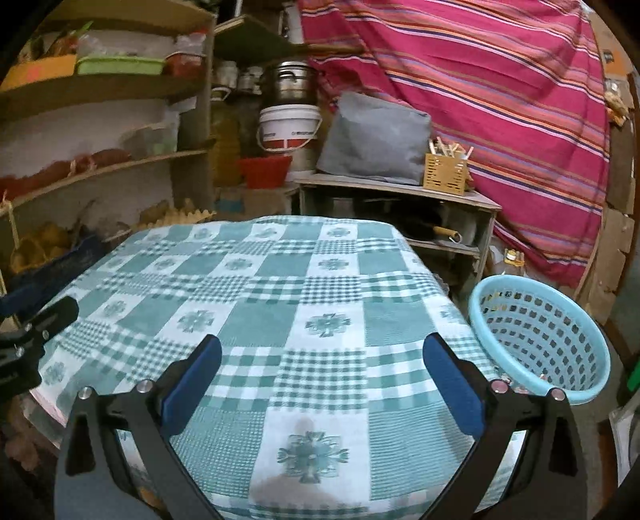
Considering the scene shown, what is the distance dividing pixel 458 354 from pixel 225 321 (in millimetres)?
260

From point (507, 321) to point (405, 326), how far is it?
0.805ft

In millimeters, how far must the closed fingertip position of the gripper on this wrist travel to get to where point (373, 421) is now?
101

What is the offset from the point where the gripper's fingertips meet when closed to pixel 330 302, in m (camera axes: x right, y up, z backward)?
(0.011, -0.014, -0.180)

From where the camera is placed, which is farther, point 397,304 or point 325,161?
point 325,161

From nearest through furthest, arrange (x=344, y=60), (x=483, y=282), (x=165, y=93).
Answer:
(x=483, y=282)
(x=165, y=93)
(x=344, y=60)

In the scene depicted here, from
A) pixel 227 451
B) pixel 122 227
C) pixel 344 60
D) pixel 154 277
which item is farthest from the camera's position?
pixel 344 60

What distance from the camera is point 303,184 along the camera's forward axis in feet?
3.003

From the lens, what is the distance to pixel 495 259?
1.069m

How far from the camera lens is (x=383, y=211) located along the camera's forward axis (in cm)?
114.5

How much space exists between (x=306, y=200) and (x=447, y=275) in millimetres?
720

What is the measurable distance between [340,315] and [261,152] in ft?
3.500

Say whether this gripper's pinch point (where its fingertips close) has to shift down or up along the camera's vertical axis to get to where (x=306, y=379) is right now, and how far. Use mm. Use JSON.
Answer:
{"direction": "down", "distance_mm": 66}

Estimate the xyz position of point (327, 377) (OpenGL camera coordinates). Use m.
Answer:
(0.006, -0.103, -0.203)

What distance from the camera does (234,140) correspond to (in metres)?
1.026

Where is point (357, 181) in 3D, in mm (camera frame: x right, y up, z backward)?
(138, 307, -888)

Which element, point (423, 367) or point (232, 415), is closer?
point (232, 415)

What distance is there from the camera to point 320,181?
2.861ft

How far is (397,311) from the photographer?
0.288m

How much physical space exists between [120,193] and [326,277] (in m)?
0.926

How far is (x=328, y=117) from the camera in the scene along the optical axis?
3.695ft

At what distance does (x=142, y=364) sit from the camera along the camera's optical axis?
19.4 centimetres

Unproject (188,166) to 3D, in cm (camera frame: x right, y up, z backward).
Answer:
(-57.1, 41.4, -89.6)

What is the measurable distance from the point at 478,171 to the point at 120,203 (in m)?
1.573

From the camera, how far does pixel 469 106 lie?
0.824 m

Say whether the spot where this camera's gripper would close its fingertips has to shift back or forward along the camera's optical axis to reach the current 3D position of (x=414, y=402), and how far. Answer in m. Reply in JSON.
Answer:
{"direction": "forward", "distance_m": 0.043}
